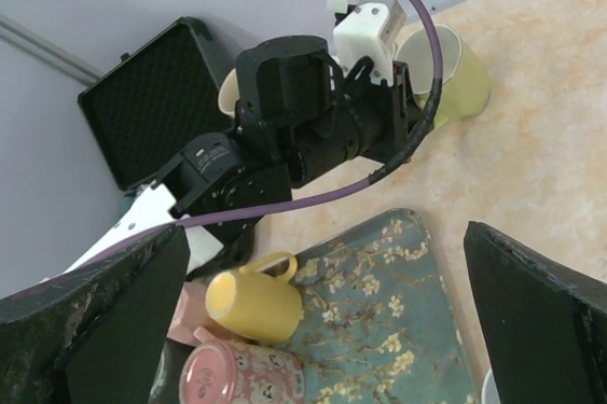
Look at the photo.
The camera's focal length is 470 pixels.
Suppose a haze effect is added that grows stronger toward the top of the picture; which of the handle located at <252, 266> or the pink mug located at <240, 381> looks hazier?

The handle

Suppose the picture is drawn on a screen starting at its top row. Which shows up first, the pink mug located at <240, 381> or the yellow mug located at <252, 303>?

The yellow mug

